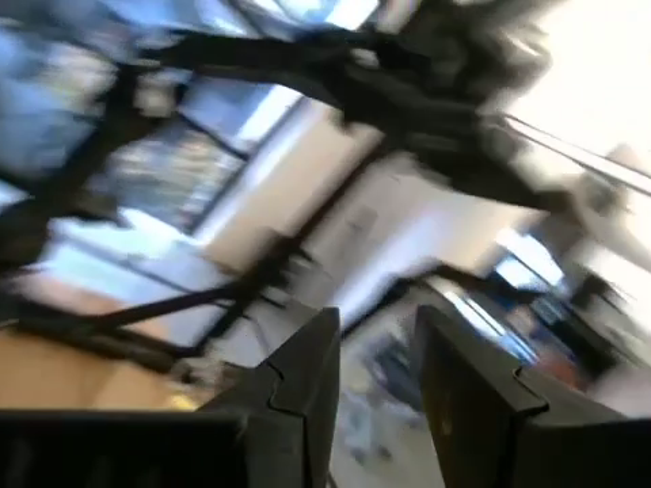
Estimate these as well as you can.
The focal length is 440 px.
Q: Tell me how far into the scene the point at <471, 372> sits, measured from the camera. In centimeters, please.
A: Maybe 7.0 cm.
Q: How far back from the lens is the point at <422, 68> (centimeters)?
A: Maybe 42.1 cm.
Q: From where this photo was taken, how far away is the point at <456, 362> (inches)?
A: Its depth is about 2.9 in.
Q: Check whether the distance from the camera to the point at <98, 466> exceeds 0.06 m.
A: No.
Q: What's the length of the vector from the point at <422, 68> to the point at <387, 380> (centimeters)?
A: The distance is about 311.2 cm.
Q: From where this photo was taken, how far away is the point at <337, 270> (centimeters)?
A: The point at <337, 270> sits about 331.9 cm away.
